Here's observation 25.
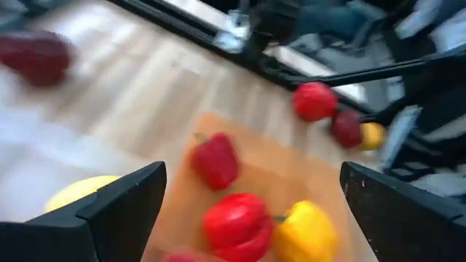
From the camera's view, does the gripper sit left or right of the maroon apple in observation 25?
left

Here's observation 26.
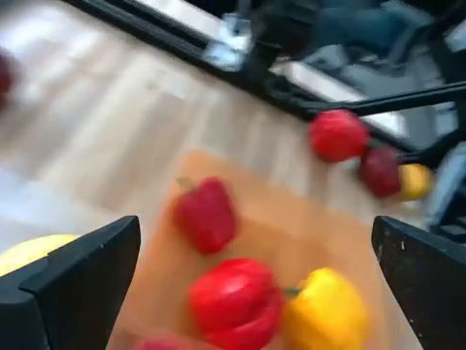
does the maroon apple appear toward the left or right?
right

